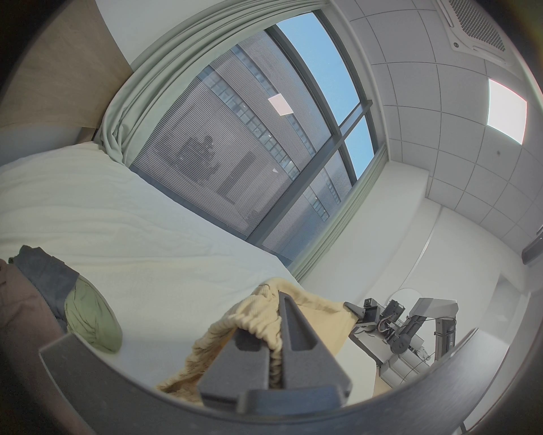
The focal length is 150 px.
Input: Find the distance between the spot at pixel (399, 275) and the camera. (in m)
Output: 1.620 m.
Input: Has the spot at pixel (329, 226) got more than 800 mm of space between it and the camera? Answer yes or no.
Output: Yes.
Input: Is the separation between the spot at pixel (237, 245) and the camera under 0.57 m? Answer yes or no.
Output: No.
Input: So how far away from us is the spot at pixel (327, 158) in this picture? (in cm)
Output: Around 150.9 cm.
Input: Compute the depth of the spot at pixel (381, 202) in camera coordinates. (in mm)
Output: The spot at pixel (381, 202) sits about 2001 mm away.
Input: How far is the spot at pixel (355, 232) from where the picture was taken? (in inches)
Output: I'd estimate 80.7 in.
